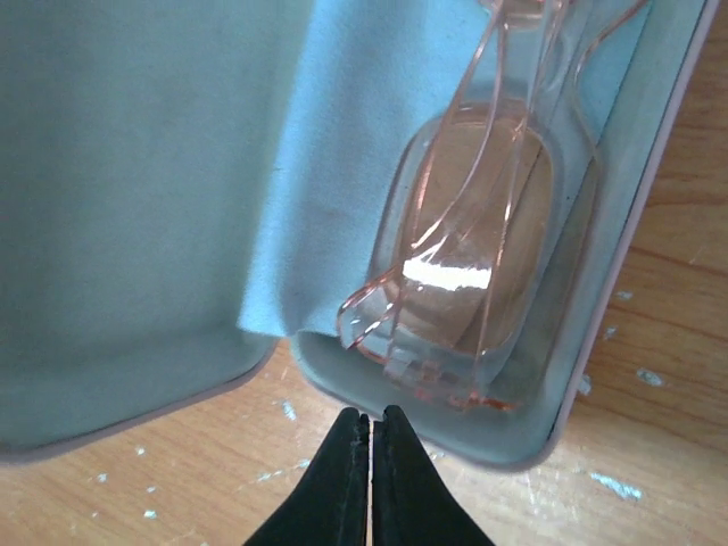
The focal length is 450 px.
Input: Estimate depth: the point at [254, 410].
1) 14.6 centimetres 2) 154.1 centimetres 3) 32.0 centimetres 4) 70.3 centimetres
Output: 1)
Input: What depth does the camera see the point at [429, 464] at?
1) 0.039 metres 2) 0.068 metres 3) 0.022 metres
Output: 2)
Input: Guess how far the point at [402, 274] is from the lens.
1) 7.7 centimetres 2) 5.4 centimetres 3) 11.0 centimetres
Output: 3)
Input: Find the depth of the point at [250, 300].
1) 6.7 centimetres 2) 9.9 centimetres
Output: 2)
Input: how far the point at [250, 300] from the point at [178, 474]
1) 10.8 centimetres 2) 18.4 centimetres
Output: 1)
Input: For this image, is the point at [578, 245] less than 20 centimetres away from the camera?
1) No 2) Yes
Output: 2)
